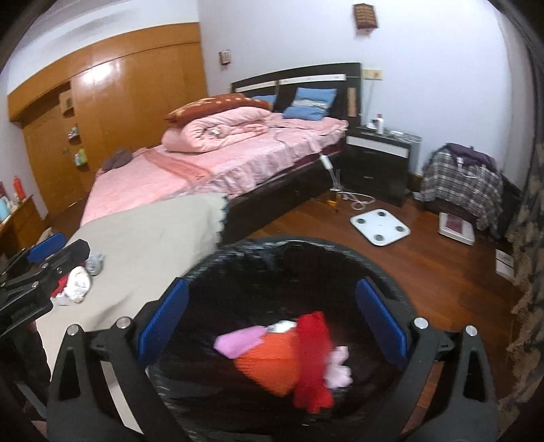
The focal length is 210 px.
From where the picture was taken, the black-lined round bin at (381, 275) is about twenty-six centimetres away.
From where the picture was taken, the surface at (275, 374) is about twenty-five centimetres away.
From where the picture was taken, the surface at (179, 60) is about two hundred thirty-nine centimetres away.
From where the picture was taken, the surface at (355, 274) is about twenty-nine centimetres away.
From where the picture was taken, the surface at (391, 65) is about one hundred four centimetres away.
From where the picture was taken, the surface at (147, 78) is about two hundred twenty-one centimetres away.
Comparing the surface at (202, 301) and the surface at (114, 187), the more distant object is the surface at (114, 187).
